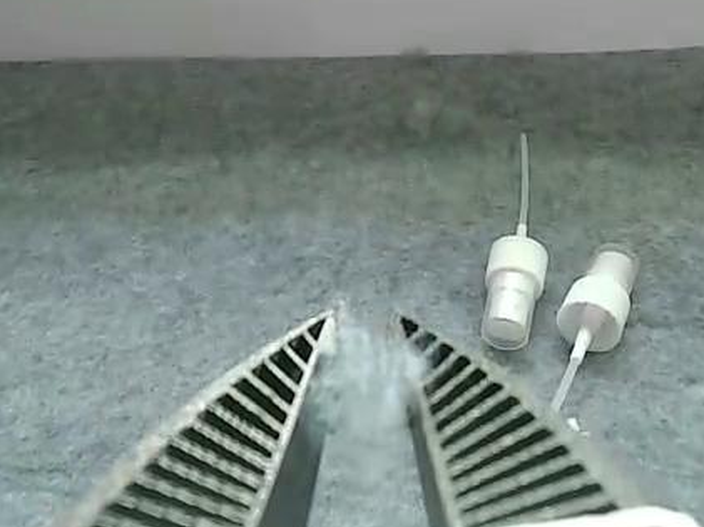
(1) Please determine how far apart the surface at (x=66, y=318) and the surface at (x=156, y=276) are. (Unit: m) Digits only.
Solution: 0.038
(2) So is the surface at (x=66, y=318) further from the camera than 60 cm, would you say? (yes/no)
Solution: No
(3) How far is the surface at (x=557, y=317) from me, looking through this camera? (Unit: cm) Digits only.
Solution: 27.2
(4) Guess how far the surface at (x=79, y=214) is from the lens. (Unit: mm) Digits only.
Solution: 360
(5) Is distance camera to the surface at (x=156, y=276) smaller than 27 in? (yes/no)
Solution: Yes
